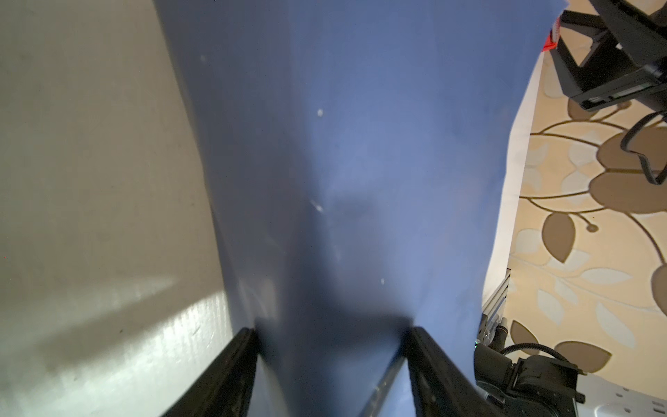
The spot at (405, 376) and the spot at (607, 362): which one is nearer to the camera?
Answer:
the spot at (405, 376)
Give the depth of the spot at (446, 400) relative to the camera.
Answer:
about 6 cm
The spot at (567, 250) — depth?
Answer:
about 54 cm
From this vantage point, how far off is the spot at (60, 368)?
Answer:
about 8 cm
